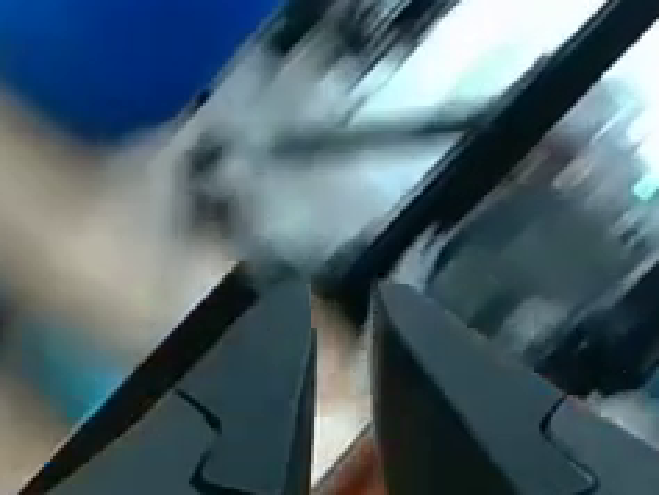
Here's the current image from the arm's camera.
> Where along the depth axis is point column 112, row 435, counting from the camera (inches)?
8.3 in
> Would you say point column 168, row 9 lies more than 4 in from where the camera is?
yes
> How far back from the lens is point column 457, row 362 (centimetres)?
8.4 cm
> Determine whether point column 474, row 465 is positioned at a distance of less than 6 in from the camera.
yes
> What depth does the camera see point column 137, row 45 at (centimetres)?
24.5 cm
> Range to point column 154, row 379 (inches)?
8.2 in
